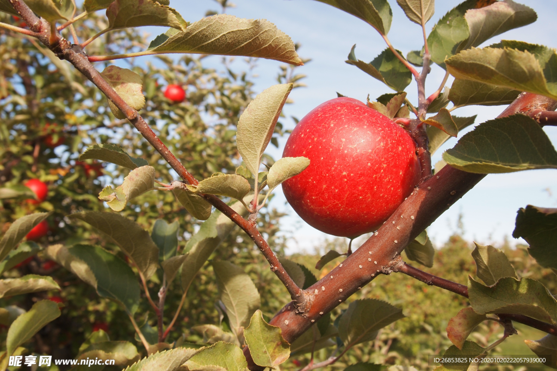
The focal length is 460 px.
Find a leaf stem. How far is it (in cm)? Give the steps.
Position in the image: (138, 332)
Edge pixels: (126, 310), (148, 351)
Apparent size = sqrt((148 - 126)^2 + (351 - 310)^2) = 47 px
Physical size ≈ 3.3 cm
Distance from the camera = focal length * physical size / apparent size = 460 * 3.3 / 47 = 32.3 cm
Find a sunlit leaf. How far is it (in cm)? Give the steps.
Position in the image: (229, 39)
Edge pixels: (122, 55), (293, 44)
Apparent size = sqrt((293 - 122)^2 + (55 - 44)^2) = 171 px
Physical size ≈ 8.1 cm
Distance from the camera = focal length * physical size / apparent size = 460 * 8.1 / 171 = 21.8 cm
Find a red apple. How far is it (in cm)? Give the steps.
Position in the image: (350, 167)
Edge pixels: (338, 235), (361, 102)
Apparent size = sqrt((361 - 338)^2 + (235 - 102)^2) = 135 px
Physical size ≈ 7.6 cm
Distance from the camera = focal length * physical size / apparent size = 460 * 7.6 / 135 = 25.9 cm
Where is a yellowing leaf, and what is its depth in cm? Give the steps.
Position in the image: (259, 124)
Edge pixels: (246, 165), (276, 86)
Apparent size = sqrt((276 - 246)^2 + (165 - 86)^2) = 85 px
Physical size ≈ 4.3 cm
Distance from the camera = focal length * physical size / apparent size = 460 * 4.3 / 85 = 23.3 cm
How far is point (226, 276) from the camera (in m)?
0.31
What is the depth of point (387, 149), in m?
0.25
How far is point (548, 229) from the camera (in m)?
0.23
